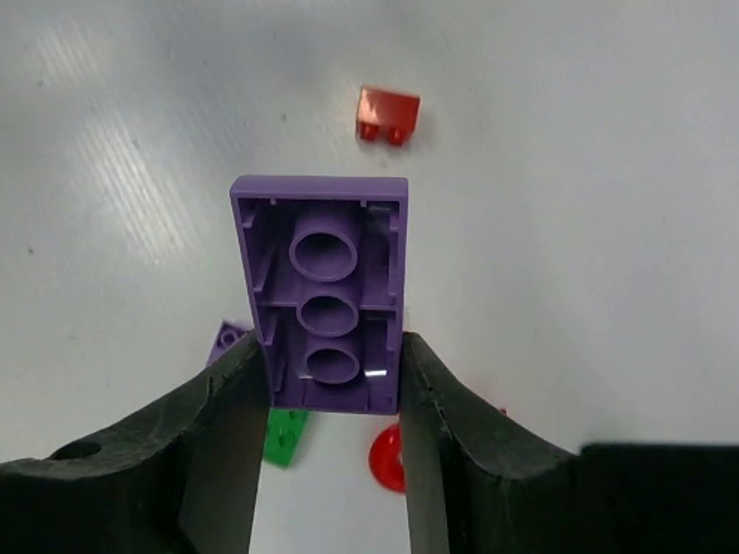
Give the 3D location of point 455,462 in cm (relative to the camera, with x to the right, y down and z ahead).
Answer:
(1.0, 2.2, 7.0)

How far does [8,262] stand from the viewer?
33.5 cm

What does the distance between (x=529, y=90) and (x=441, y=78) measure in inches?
2.03

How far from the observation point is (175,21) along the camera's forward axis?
329mm

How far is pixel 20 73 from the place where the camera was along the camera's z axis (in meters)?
0.33

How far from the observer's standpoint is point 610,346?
35.1 cm

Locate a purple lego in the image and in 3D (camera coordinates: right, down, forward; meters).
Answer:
[321, 291], at (-0.011, 0.003, 0.129)

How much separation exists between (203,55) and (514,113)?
18.2 centimetres

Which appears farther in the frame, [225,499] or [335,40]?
[335,40]

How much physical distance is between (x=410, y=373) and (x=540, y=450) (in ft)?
0.14

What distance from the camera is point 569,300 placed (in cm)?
34.8

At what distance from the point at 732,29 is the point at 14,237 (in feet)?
1.43

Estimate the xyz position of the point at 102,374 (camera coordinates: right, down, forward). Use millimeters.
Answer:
(-158, 58, 341)

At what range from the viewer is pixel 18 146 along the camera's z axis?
0.33 meters

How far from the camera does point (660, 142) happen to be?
0.34 metres

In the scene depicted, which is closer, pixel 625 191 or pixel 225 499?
pixel 225 499

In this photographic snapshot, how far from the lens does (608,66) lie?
340mm
